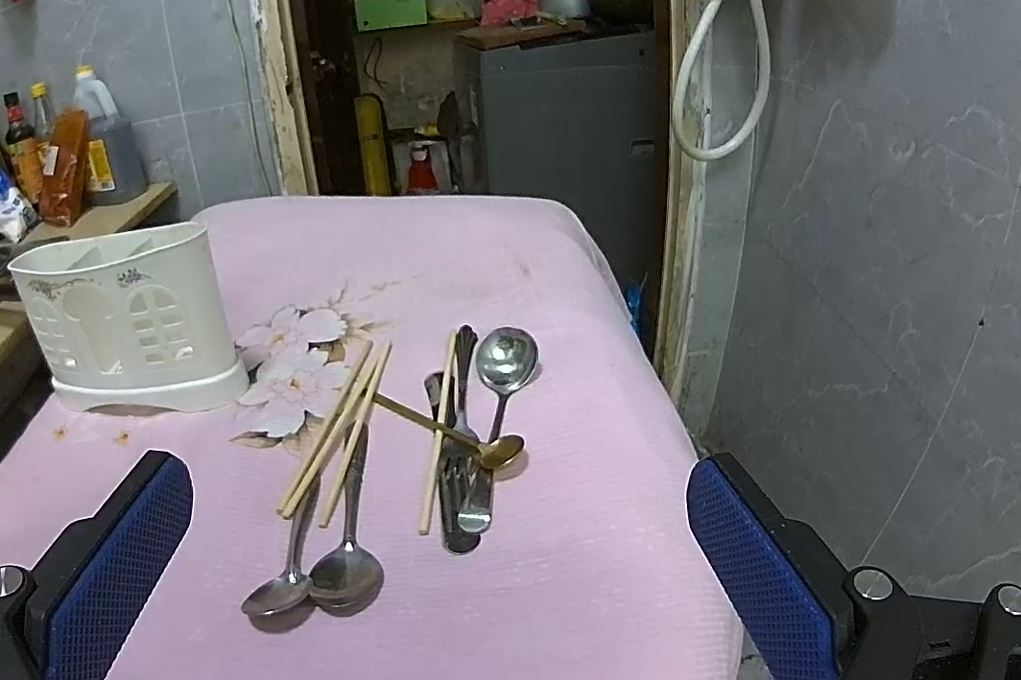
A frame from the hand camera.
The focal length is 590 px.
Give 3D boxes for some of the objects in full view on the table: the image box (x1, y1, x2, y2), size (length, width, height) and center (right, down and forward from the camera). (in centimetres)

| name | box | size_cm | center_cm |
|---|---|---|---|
| metal spoon | [241, 478, 320, 619] | [8.1, 3.0, 1.8] | [-10.9, 11.8, 28.3] |
| metal spoon | [310, 424, 384, 610] | [11.2, 3.7, 1.5] | [-8.8, 10.3, 30.6] |

